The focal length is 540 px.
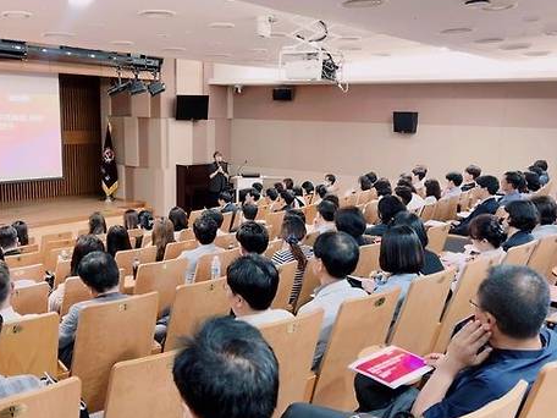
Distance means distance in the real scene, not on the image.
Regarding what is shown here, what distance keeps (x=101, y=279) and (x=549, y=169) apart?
10.6m

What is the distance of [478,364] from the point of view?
1.88m

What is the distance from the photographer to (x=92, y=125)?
1429 cm

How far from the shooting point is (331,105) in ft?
45.6

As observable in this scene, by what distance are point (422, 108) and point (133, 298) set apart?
36.1 feet

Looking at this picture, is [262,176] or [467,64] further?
[262,176]

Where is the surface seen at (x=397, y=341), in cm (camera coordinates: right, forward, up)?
(67, 307, -75)

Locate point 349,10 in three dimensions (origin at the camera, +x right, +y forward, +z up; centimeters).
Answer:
(63, 491, 178)

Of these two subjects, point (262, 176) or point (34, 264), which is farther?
point (262, 176)

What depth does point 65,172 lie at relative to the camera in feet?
45.7

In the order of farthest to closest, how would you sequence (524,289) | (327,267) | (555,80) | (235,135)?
(235,135), (555,80), (327,267), (524,289)

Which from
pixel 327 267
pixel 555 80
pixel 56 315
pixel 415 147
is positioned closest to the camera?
pixel 56 315

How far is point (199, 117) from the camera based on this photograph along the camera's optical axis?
1383 cm

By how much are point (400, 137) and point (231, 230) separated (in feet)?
21.1

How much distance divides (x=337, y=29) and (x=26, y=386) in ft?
21.9

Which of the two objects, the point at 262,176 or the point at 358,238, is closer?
the point at 358,238

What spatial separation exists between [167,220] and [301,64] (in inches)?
111

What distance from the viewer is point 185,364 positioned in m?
1.27

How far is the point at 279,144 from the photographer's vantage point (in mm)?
14885

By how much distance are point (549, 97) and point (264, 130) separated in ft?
22.9

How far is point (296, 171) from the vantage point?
14.7 metres

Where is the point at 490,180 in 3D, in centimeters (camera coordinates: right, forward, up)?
(290, 761, 39)

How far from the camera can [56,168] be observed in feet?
40.7
